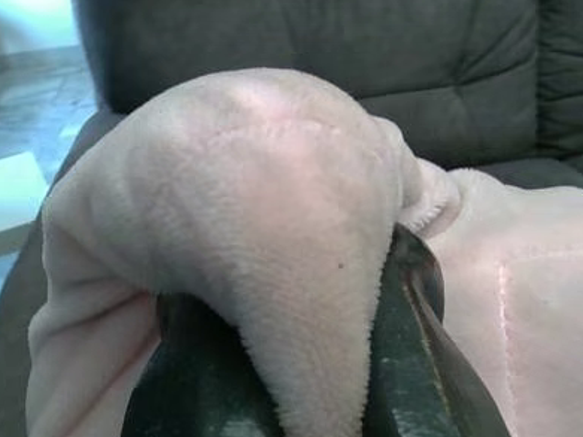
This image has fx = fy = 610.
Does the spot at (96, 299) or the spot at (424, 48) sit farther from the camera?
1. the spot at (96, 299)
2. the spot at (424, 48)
2
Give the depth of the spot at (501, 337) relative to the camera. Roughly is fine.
4 in
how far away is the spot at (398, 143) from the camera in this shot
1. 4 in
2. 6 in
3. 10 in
1
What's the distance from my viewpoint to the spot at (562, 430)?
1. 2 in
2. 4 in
2
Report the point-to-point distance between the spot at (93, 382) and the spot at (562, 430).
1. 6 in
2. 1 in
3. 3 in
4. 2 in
3
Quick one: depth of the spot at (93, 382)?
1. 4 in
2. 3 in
1
